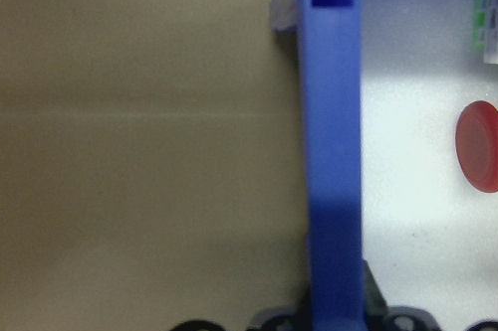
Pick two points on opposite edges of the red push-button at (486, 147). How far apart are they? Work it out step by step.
True size ≈ 4.4 cm
Opposite edges: (486, 101), (486, 192)
Size in the image = 192 - 101 = 91 px
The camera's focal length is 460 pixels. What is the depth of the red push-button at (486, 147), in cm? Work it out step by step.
Distance from the camera = focal length * true size / size in the image = 460 * 4.4 / 91 = 22.2 cm
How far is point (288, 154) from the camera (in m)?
0.237
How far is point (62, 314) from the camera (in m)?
0.237
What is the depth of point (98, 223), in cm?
23.3
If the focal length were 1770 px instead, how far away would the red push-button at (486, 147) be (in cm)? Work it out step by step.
Distance from the camera = focal length * true size / size in the image = 1770 * 4.4 / 91 = 85.6 cm
